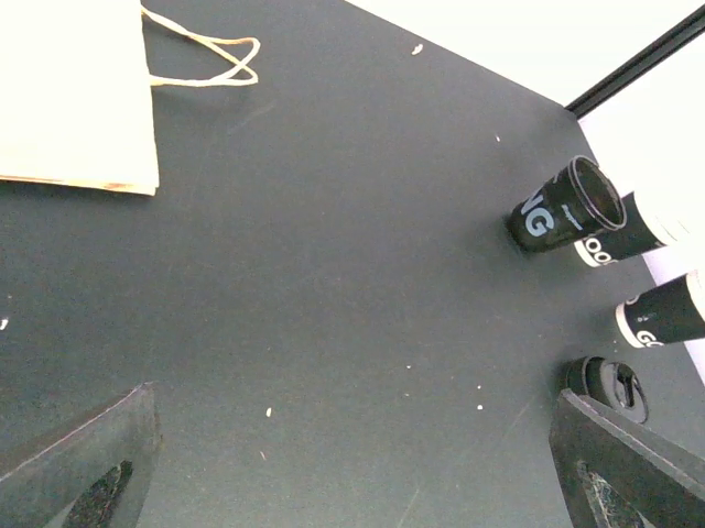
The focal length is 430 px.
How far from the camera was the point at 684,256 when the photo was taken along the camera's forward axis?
0.72m

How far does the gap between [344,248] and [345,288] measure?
0.04m

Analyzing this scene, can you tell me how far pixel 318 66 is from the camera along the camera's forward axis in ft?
1.44

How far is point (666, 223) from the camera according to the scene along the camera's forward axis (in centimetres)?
49.9

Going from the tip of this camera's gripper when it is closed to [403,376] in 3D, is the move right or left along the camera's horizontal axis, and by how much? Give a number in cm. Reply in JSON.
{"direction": "right", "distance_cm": 3.8}

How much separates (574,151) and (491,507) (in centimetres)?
62.3

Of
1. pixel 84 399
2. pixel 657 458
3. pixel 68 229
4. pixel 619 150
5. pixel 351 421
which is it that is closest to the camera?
pixel 657 458

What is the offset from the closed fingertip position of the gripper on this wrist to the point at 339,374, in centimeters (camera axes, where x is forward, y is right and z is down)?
(20.7, -1.1, 4.2)

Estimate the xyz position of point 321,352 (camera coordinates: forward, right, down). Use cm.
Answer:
(30.2, -2.3, 6.0)

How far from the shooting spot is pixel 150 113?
0.938 ft

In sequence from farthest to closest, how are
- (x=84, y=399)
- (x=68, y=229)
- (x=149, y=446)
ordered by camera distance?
(x=68, y=229) > (x=84, y=399) > (x=149, y=446)

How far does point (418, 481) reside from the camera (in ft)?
0.99

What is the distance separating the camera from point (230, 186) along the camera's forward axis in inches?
12.51

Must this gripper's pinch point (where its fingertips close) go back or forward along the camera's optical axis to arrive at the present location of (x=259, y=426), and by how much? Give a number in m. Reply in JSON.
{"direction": "forward", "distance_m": 0.162}

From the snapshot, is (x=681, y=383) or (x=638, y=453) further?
(x=681, y=383)

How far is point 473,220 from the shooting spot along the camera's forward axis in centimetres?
47.5

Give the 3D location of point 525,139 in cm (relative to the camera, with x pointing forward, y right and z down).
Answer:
(64.4, 25.8, -19.2)

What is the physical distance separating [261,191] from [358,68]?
230mm

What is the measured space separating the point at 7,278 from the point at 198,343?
10.2cm

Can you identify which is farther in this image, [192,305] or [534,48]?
[534,48]

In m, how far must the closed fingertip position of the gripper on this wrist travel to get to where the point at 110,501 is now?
0.05

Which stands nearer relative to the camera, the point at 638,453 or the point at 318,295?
the point at 638,453

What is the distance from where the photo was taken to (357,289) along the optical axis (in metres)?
0.34

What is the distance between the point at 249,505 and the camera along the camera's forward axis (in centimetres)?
23.7

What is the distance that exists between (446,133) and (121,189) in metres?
0.38

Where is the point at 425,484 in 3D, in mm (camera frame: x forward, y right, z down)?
(304, 51, 155)

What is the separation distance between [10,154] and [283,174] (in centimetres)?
17.6
